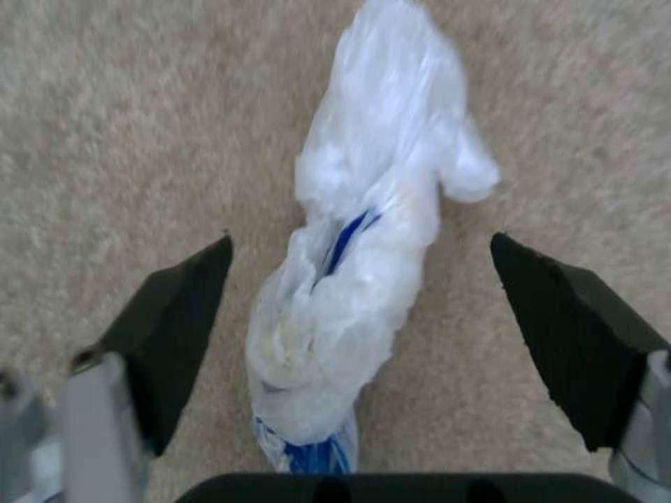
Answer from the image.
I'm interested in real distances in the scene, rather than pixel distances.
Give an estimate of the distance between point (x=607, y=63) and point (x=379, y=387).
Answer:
13.7 cm
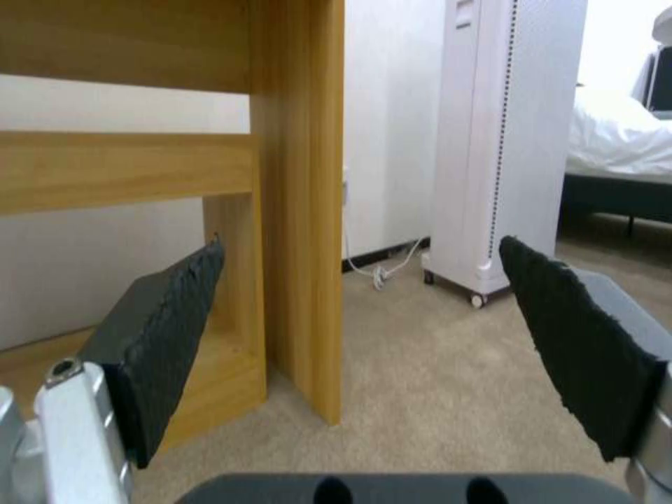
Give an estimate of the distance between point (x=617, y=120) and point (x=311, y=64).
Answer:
186.5 cm
